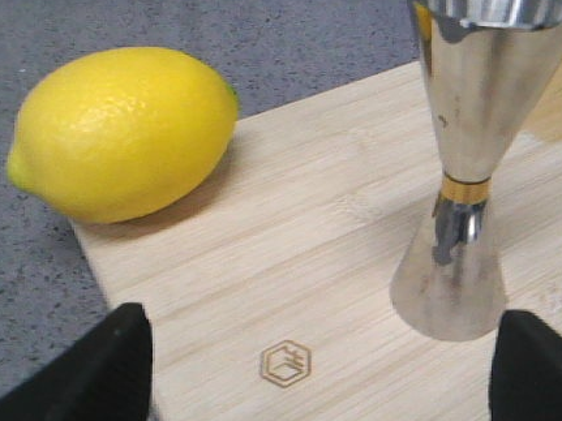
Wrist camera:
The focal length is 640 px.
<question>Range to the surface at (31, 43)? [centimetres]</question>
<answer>44.1 centimetres</answer>
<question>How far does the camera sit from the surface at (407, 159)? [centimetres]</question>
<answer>29.4 centimetres</answer>
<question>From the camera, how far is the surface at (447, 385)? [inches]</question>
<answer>8.1 inches</answer>
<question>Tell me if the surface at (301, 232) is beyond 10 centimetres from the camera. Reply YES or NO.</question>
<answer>YES</answer>
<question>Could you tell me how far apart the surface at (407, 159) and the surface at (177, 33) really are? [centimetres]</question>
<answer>22.4 centimetres</answer>
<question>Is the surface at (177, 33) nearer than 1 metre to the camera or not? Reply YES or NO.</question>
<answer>YES</answer>
